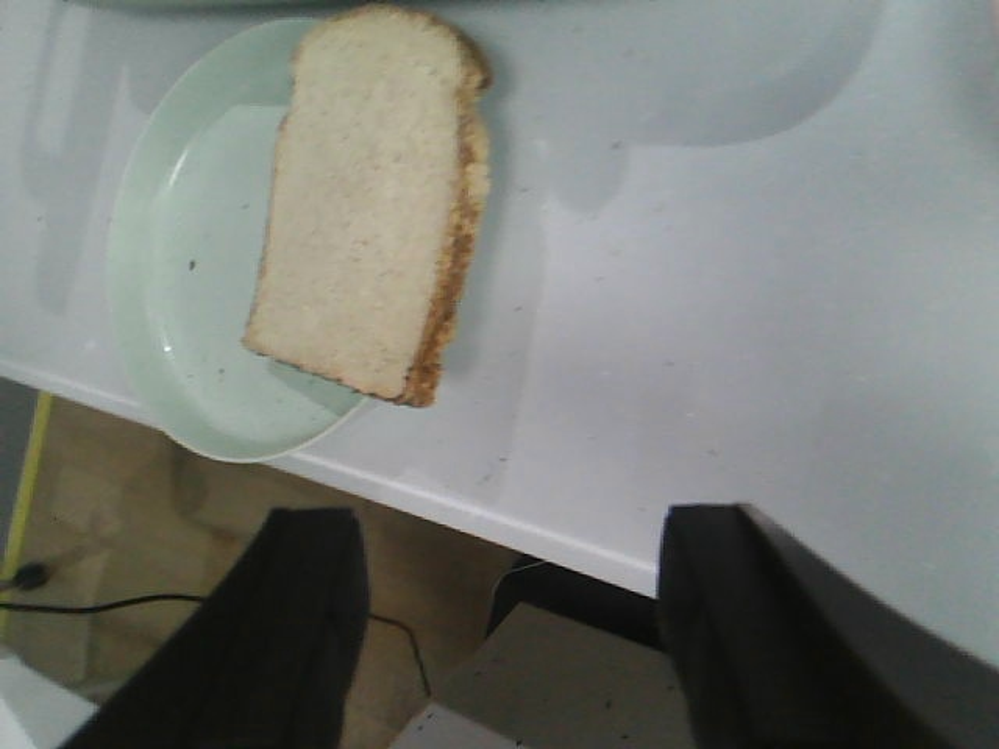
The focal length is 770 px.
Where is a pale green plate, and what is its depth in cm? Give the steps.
Position in the image: (184, 245)
Edge pixels: (198, 63), (251, 460)
Span in pixels = √((251 − 198)² + (460 − 63)²) = 401 px
Actual span ≈ 18.0 cm
Depth = focal length × actual span ÷ span in pixels = 770 × 18.0 ÷ 401 = 34.6 cm
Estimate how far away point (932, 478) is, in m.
0.21
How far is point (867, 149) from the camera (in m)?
0.23
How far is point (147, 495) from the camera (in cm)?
155.1
